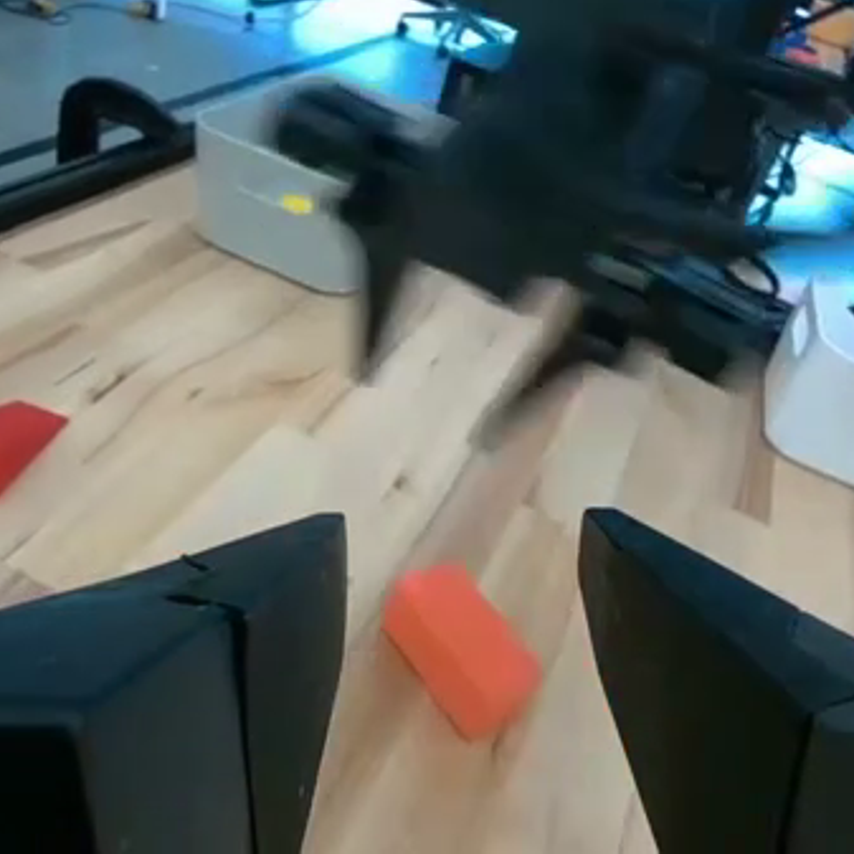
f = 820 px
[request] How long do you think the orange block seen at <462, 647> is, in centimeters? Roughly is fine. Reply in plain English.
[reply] around 7cm
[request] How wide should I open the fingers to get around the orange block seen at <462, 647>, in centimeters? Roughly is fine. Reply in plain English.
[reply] 4cm wide.
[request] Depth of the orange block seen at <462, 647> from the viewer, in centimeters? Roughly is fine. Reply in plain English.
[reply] Roughly 31cm from the viewpoint.
